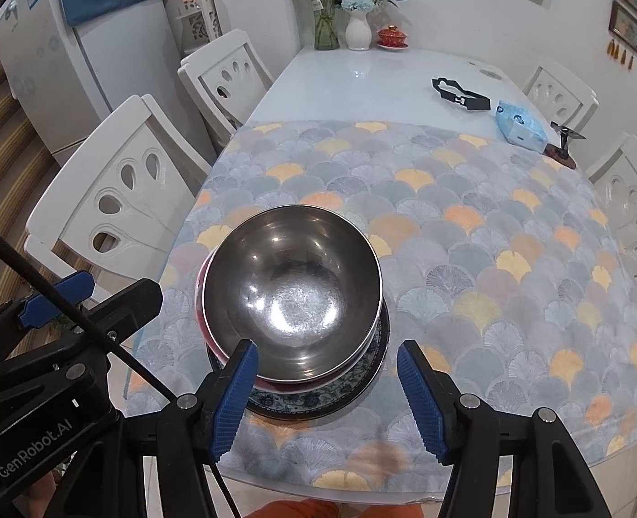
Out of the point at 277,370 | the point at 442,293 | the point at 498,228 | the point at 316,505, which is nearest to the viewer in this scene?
the point at 277,370

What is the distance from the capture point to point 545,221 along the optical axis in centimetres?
32.1

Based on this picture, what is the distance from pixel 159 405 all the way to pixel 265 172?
34.6cm

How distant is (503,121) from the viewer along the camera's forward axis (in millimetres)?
459

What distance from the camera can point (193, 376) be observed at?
25.4 centimetres

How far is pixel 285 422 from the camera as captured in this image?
225 mm

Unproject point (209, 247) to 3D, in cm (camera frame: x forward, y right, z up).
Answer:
(33.8, -13.9, 1.5)

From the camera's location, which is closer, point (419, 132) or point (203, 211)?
point (203, 211)

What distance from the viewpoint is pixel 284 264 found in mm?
199

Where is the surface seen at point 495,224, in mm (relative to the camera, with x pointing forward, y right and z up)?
(325, 240, 50)

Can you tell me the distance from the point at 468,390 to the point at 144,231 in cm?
52.8

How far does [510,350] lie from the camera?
236 millimetres

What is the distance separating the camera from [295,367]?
0.164 m

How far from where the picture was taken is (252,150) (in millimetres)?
443

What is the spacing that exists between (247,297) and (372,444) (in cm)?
17.2

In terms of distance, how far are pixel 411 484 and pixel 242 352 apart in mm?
224

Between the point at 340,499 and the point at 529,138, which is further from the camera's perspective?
the point at 529,138

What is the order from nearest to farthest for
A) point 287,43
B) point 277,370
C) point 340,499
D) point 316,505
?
point 277,370 < point 340,499 < point 316,505 < point 287,43

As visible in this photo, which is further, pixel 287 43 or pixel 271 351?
pixel 287 43

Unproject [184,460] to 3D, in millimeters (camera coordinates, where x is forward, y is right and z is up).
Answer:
(49, -33, -48)

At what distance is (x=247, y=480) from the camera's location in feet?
0.664

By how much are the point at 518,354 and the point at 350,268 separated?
0.223 meters

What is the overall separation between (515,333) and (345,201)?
0.871 ft
